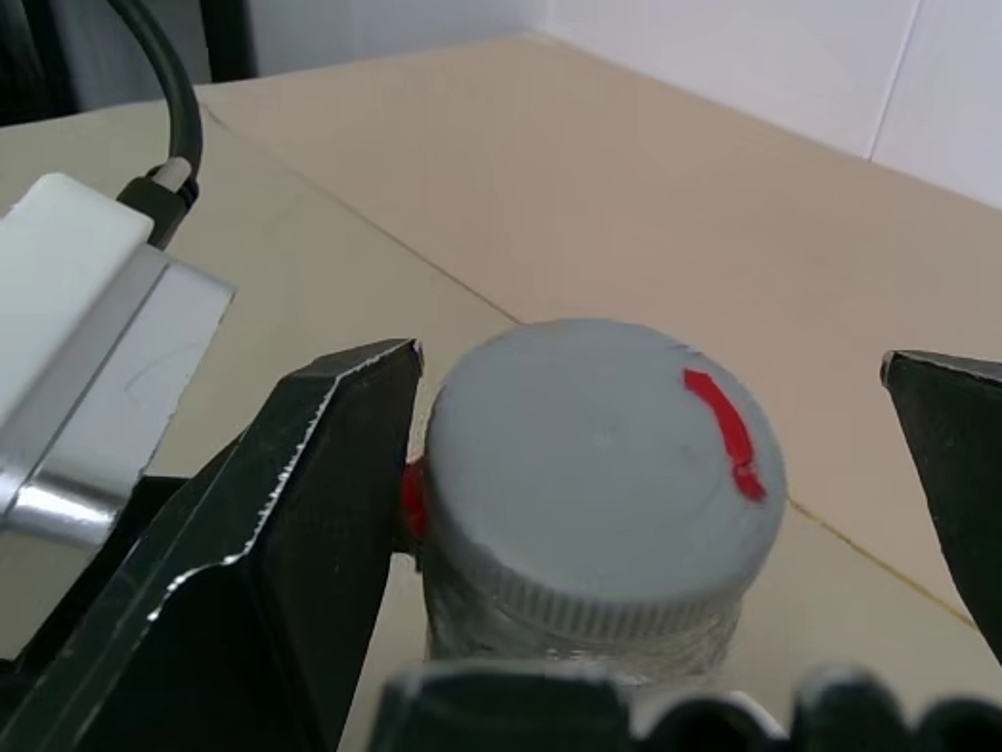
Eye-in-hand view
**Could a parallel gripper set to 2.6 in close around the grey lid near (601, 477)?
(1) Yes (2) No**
(1) Yes

